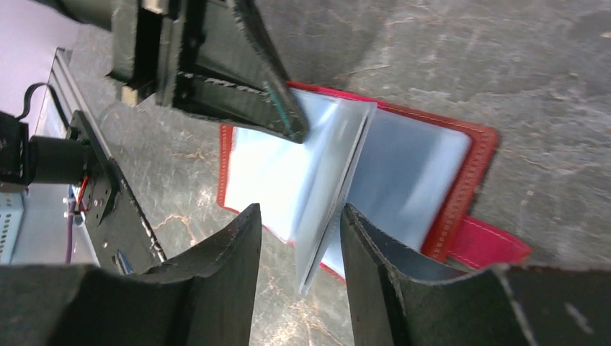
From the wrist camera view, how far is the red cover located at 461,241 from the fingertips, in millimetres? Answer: ~77 millimetres.
